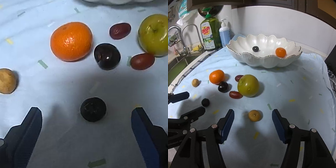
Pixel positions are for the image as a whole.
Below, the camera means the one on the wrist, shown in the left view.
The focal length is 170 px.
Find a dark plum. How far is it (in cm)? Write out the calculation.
Position in the image: (107, 57)
Edge pixels: (101, 43), (113, 68)
Apparent span = √((113 − 101)² + (68 − 43)²) = 28 px
True span ≈ 2.9 cm
Distance from the camera = focal length × true span ÷ apparent span = 170 × 2.9 ÷ 28 = 17.6 cm
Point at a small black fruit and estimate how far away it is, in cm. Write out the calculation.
Position in the image: (93, 109)
Edge pixels: (80, 112), (106, 107)
Apparent span = √((106 − 80)² + (112 − 107)²) = 26 px
True span ≈ 2.3 cm
Distance from the camera = focal length × true span ÷ apparent span = 170 × 2.3 ÷ 26 = 15.0 cm
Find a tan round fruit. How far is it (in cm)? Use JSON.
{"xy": [5, 81], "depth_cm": 15.3}
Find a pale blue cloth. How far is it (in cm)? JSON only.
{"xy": [39, 11], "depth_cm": 25.1}
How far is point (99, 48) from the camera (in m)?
0.17
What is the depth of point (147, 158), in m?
0.08
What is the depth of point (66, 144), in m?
0.13
